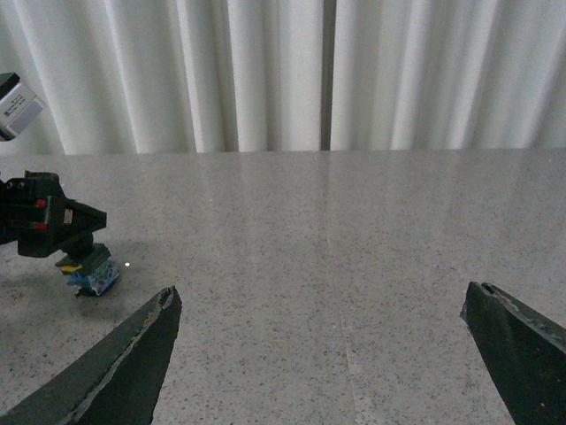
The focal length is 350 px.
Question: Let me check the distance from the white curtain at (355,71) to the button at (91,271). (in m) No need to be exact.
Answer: It's about 0.53m.

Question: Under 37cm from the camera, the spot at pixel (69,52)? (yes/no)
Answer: no

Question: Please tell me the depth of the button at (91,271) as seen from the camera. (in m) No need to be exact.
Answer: It's 0.31m away.

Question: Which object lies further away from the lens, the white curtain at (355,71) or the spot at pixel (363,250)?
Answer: It would be the white curtain at (355,71).

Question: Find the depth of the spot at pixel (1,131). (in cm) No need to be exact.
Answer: Somewhere near 25cm.

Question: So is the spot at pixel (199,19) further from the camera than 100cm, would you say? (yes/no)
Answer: no

